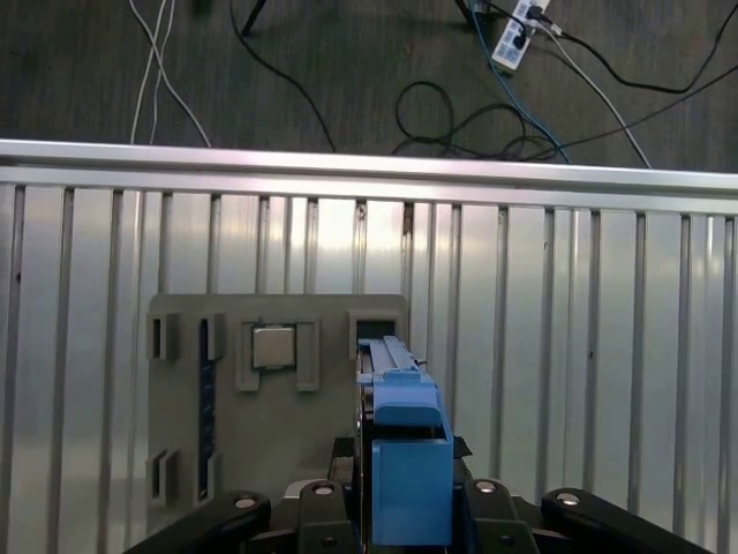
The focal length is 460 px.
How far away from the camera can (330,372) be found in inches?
14.39

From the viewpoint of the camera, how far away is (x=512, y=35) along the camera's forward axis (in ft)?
3.992

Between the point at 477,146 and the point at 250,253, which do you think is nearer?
the point at 250,253

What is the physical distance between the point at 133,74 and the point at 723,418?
4.648 feet

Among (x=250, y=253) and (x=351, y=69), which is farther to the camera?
(x=351, y=69)

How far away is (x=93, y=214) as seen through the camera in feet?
1.224

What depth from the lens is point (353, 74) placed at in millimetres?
1226

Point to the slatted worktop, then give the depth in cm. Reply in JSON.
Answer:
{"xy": [577, 346], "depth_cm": 38.6}

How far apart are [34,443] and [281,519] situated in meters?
0.368

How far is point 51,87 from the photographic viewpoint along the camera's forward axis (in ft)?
3.969

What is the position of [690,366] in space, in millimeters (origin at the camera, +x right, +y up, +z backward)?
(277, -72, -388)

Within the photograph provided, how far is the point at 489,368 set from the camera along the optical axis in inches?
15.02

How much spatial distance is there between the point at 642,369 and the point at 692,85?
4.239ft

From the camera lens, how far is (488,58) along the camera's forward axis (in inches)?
48.79

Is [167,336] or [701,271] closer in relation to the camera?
[167,336]

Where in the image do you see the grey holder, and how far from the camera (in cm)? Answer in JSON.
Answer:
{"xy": [288, 440], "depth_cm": 36.4}

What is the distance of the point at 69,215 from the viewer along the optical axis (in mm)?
375

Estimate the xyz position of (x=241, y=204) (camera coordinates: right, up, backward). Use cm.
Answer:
(-10.3, 6.4, -37.8)

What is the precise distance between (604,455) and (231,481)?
1.017ft
